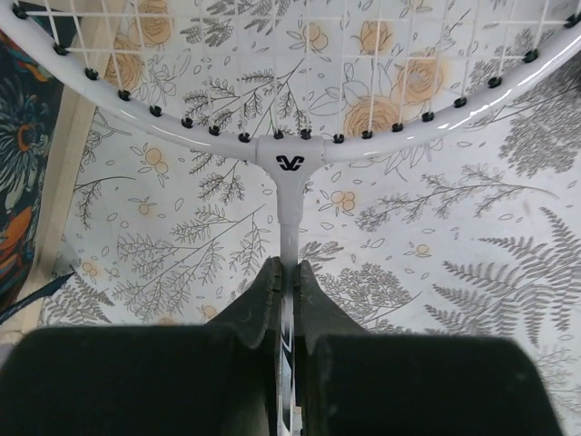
Between the point at (203, 94) and the point at (194, 273), the greater distance from the camera belongs to the point at (194, 273).
Between the point at (230, 396) and the point at (64, 59), the greater distance from the camera belongs to the point at (64, 59).
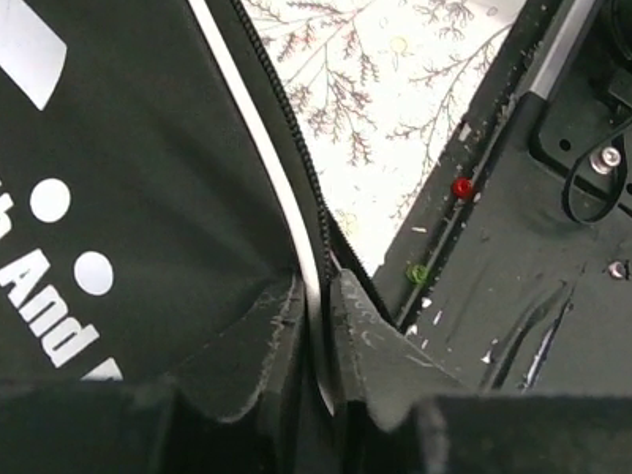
Between the point at (531, 95) and the point at (106, 22), the greater distance from the camera belongs to the point at (531, 95).
Between the point at (416, 376) and the point at (252, 10), the greater distance from the camera belongs to the point at (252, 10).
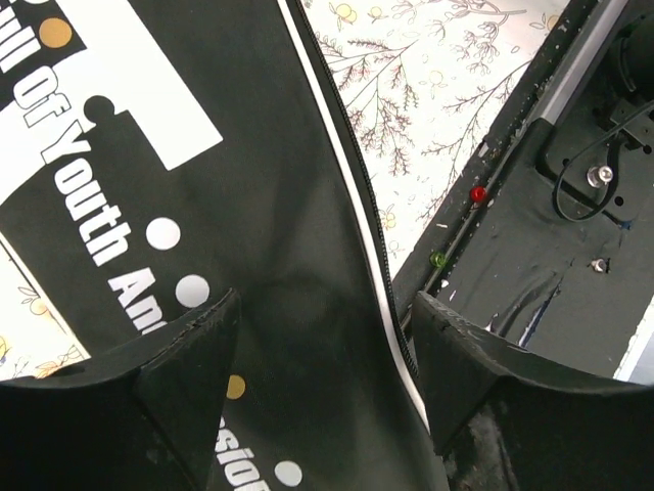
Between the point at (320, 241) and the point at (565, 18), the greater distance from the camera belongs to the point at (565, 18).
Between the point at (160, 420) and the point at (282, 366), the greater distance from the camera belongs to the point at (282, 366).
